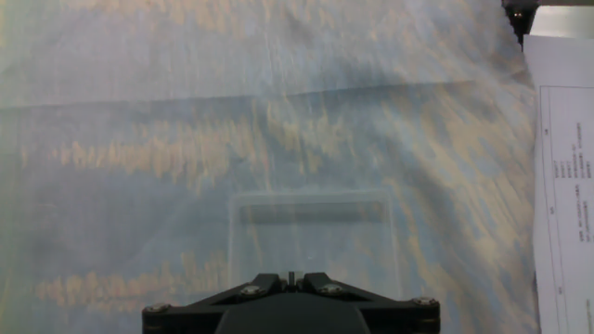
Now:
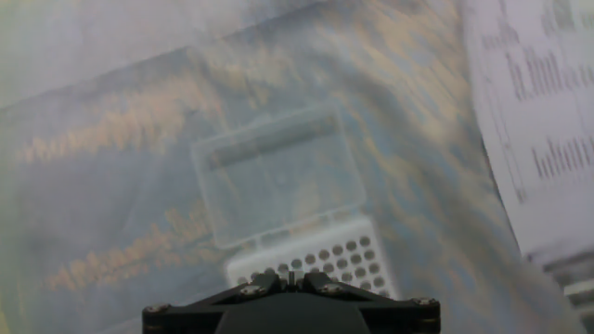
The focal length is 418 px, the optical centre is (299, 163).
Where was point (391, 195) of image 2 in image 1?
hidden
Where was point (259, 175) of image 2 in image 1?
[288, 244]
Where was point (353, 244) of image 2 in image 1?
out of view
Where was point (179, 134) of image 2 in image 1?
[219, 178]
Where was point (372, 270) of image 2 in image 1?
out of view
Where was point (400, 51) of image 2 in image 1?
[467, 156]
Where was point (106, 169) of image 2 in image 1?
[135, 194]
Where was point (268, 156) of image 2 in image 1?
[303, 226]
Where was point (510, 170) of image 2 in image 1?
[556, 312]
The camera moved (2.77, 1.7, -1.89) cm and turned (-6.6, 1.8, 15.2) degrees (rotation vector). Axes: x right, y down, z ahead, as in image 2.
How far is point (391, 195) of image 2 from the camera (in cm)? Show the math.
Match in image 1: hidden, so can't triangulate
Depth by eye ≈ 36.1 cm
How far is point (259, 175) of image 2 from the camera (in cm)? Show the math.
Match in image 1: (288, 244)
Lens distortion: small
Corrected for the turn = (288, 244) rotated by (6.6, -1.8, -15.2) degrees = (290, 197)
Shift in x = 290 - 259 = 31 px
Pixels from centre = 290 - 299 = -9 px
Depth = (focal length * move right - pixels from centre * move ahead) / shift = (418 * 2.77 - (-9) * (-1.89)) / 31 = (1157.86 - 17.01) / 31 = 1140.85 / 31 = 36.8 cm
